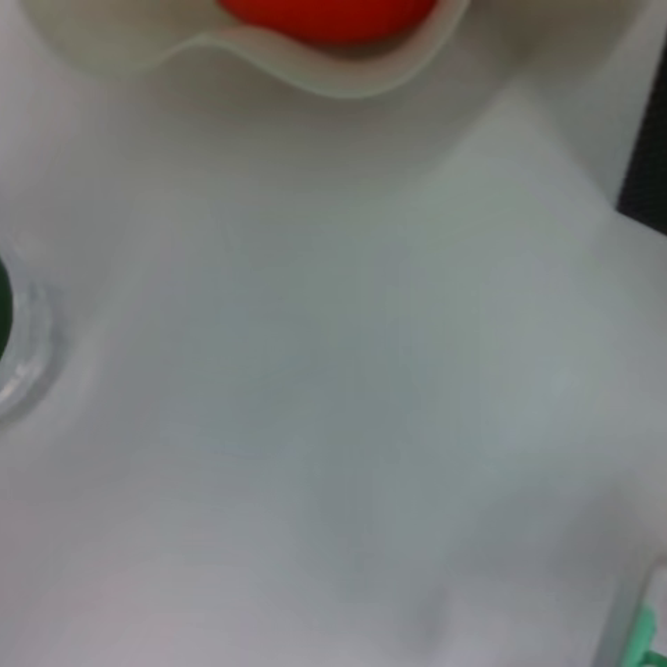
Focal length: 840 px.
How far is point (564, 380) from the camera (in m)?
0.24
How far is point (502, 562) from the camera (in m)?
0.23
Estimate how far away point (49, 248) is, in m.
0.27
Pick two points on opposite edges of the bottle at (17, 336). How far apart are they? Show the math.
Real size: about 4.8 cm
Endpoints: (17, 257), (17, 409)
Size in the image = 409 - 257 = 152 px
